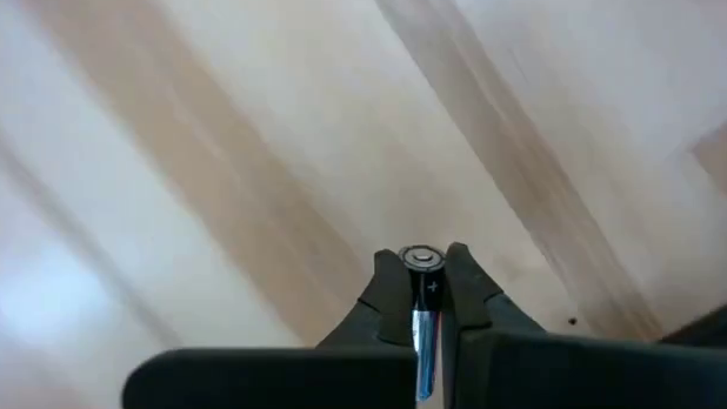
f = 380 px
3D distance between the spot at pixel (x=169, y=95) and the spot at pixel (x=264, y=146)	3.4 cm.
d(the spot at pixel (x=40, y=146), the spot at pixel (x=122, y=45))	4.6 cm.
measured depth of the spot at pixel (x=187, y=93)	12.1 cm.
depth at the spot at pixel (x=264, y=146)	12.3 cm.
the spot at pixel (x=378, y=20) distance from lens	11.3 cm.
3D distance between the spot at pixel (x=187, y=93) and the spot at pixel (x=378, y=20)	6.4 cm.
